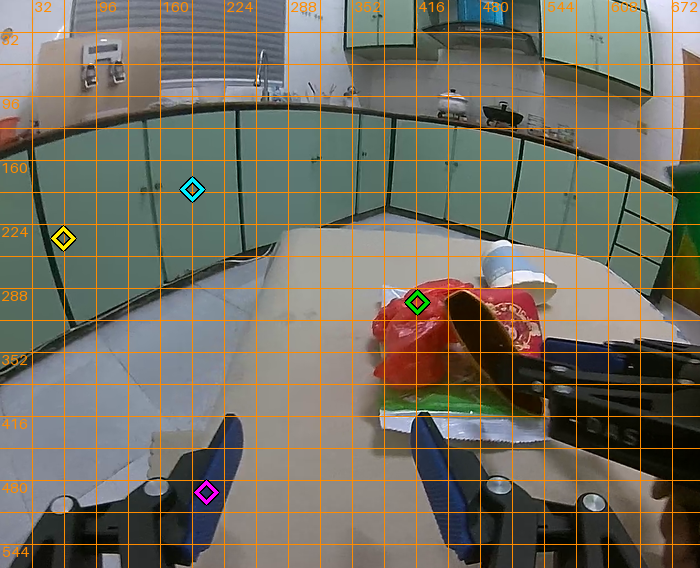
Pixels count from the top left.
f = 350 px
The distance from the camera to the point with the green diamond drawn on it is 8.5 in.
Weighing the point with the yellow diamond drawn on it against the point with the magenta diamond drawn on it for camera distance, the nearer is the point with the magenta diamond drawn on it.
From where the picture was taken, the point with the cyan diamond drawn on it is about 49.7 in away.
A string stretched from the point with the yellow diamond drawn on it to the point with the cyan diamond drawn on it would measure 22.1 in.
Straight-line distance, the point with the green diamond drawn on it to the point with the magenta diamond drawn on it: 6.7 in.
